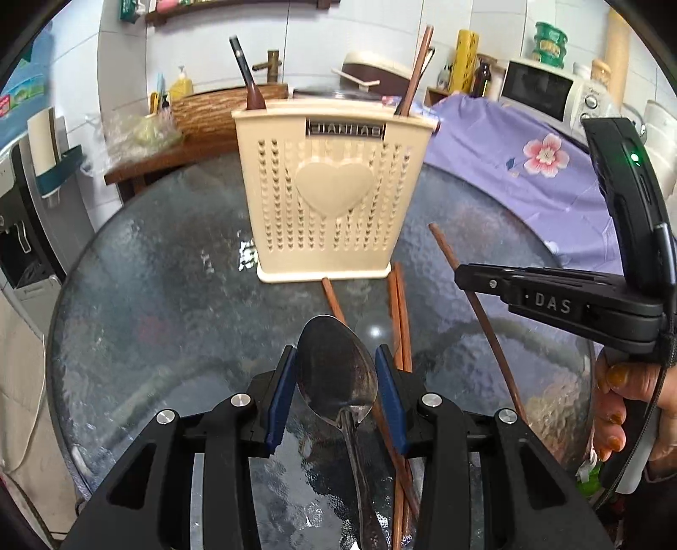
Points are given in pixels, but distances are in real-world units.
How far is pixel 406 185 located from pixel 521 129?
810mm

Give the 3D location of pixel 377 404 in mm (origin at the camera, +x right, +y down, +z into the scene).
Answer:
(27, 82, 163)

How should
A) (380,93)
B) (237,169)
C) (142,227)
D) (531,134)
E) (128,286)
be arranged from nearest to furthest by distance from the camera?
(128,286)
(142,227)
(237,169)
(531,134)
(380,93)

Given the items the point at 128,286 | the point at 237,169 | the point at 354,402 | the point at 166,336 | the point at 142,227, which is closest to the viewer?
the point at 354,402

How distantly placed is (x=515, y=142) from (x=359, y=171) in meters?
0.81

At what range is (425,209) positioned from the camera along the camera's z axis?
37.7 cm

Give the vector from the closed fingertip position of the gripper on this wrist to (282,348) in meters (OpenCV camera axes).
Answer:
(-0.044, 0.015, 0.065)

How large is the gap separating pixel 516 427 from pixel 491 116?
1023 mm

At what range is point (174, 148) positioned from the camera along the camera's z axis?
55.3 centimetres

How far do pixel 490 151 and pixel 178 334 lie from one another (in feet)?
2.94

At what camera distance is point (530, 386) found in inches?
7.09

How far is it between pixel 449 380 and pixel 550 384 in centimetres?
12.6

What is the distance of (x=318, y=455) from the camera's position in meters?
0.14

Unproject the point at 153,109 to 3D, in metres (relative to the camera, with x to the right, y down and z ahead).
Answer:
(-0.716, -0.680, 0.638)

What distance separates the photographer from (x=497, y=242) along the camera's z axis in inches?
13.34

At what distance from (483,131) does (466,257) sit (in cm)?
72.2

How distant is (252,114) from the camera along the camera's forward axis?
0.13 metres

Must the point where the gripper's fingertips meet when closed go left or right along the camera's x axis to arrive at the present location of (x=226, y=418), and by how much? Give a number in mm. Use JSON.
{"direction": "left", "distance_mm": 34}

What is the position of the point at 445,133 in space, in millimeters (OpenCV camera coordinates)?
(319, -448, 629)

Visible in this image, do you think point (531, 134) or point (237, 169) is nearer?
point (237, 169)

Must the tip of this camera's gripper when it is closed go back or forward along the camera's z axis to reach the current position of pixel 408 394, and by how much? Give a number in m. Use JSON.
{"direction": "back", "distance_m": 0.049}

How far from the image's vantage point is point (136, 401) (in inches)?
5.62

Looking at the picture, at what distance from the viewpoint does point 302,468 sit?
134mm

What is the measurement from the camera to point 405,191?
188mm

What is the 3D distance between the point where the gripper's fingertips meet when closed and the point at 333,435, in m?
0.07

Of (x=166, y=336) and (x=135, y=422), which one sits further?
(x=166, y=336)

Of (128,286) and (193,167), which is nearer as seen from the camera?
(128,286)
